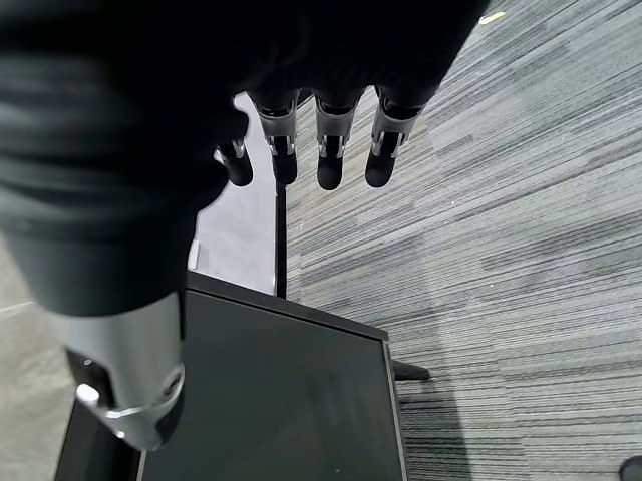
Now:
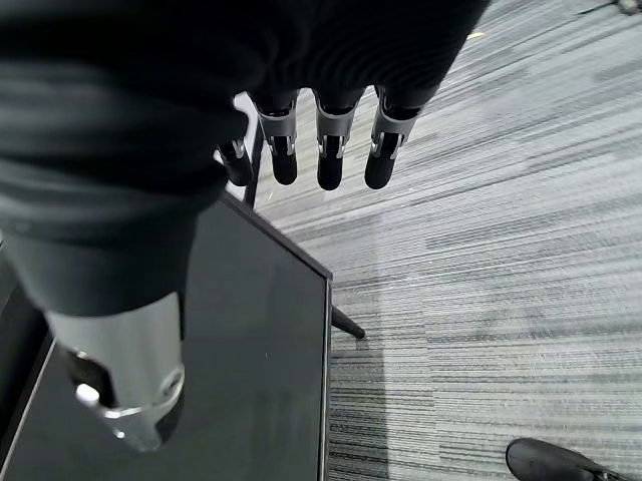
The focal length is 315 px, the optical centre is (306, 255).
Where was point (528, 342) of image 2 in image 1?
[625, 373]
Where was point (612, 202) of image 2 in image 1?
out of view
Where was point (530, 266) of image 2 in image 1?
[613, 281]
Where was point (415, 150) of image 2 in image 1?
[450, 157]
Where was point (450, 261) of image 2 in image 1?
[515, 282]
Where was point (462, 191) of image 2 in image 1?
[515, 199]
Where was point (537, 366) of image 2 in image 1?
[639, 402]
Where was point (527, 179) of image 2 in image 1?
[591, 177]
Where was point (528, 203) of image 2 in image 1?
[598, 206]
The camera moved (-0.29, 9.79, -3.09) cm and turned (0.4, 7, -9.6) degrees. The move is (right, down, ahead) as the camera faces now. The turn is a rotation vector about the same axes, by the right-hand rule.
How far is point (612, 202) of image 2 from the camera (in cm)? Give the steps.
Same point in image 1: out of view, so can't triangulate
Estimated depth ~ 53.4 cm
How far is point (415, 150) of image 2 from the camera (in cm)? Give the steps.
Same point in image 1: (450, 157)
Lens distortion: small
Without the rotation = (450, 157) rotated by (-0.4, -7, 9.6) degrees = (419, 185)
Shift in y = 185 - 150 = 35 px
Pixels from centre = 185 - 255 = -70 px
Depth = (focal length * move down - pixels from centre * move ahead) / shift = (315 * 9.79 - (-70) * (-3.09)) / 35 = (3083.85 - 216.3) / 35 = 2867.55 / 35 = 81.9 cm
